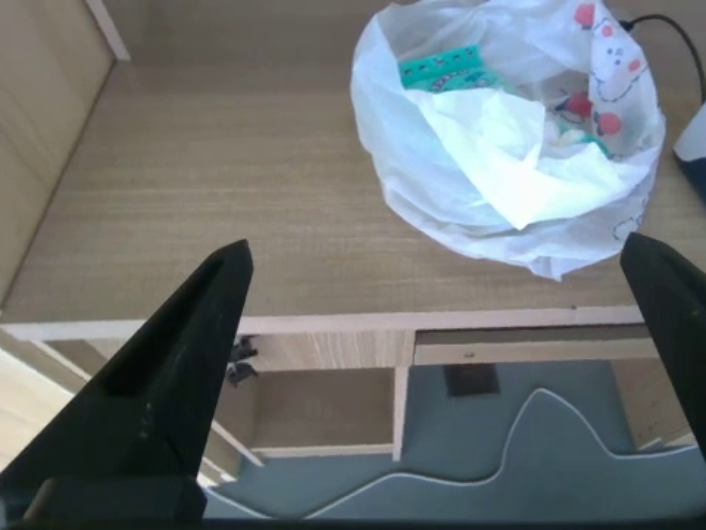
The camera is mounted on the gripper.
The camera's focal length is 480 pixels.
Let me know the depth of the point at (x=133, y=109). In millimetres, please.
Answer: Around 507 mm.
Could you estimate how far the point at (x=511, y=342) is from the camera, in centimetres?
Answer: It's 45.5 cm away.
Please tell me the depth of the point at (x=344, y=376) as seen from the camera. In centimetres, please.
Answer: 92.2 cm.
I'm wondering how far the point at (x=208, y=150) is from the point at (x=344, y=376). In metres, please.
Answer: About 0.569 m apart.
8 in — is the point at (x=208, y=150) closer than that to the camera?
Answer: no
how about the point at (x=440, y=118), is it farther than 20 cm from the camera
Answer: yes
